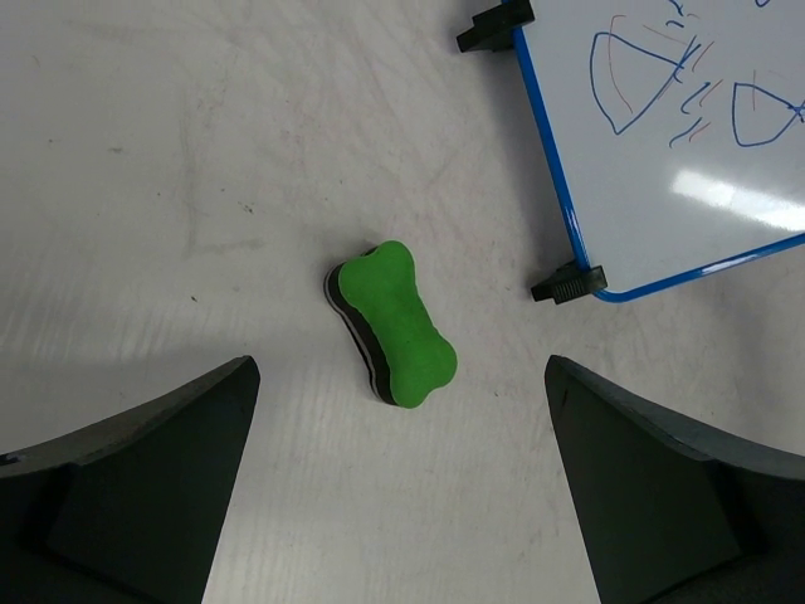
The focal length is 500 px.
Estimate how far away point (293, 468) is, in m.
0.206
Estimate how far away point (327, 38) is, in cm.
22.5
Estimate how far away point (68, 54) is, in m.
0.168
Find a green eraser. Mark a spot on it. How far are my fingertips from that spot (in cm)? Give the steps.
Where the fingertips would meet: pixel (399, 366), depth ≈ 14.9 cm
Green eraser: pixel (393, 325), depth ≈ 21.6 cm
Ahead = object depth − fingertip depth = 21.6 − 14.9 = 6.7 cm
Right of the fingertips ≈ -0.4 cm
Down from the fingertips ≈ -1.0 cm
Total distance = √(ahead² + right² + down²) = √(6.7² + (-0.4)² + (-1.0)²) = 6.8 cm
